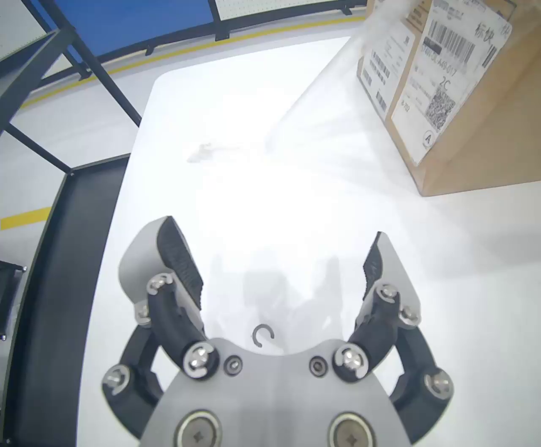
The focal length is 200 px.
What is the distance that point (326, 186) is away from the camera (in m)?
0.229

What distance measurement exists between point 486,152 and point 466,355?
6.48 inches

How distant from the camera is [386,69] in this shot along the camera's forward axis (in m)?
0.224

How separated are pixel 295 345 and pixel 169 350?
127mm

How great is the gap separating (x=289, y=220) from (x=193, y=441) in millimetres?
185

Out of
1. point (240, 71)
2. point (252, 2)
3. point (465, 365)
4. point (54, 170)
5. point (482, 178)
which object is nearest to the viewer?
point (465, 365)

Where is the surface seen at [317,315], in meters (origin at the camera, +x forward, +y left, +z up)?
(0.173, -0.036, -0.079)

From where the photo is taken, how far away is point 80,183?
0.619 meters

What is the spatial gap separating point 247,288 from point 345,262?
0.311ft

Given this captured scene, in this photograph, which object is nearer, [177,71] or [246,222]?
[246,222]

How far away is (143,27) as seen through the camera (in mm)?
1602

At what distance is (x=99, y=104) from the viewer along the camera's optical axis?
4.614ft

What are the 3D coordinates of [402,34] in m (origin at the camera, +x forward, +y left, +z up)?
(0.180, -0.122, 0.184)

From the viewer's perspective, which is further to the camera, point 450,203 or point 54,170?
point 54,170

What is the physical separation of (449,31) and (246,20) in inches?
91.18

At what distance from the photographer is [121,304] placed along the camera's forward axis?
195mm

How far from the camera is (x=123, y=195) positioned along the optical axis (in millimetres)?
257

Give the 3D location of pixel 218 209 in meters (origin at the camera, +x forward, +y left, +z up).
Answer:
(0.232, 0.066, 0.016)

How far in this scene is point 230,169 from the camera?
0.843 ft

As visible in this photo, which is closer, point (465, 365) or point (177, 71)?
point (465, 365)

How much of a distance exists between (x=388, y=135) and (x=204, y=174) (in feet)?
0.777

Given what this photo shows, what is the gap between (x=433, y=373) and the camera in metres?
0.061

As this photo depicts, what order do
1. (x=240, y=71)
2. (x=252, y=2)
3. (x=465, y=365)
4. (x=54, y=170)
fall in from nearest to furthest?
(x=465, y=365)
(x=240, y=71)
(x=54, y=170)
(x=252, y=2)
